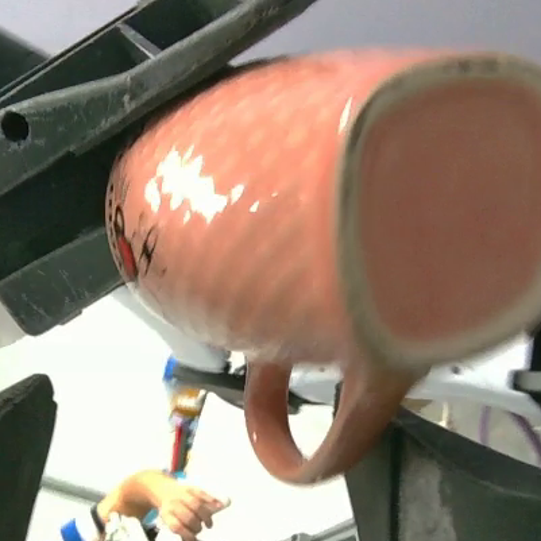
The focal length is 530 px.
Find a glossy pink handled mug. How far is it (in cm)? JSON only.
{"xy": [359, 212], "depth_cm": 6.8}
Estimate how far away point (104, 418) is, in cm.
295.2
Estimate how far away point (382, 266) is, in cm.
7.0
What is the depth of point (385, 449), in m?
0.107
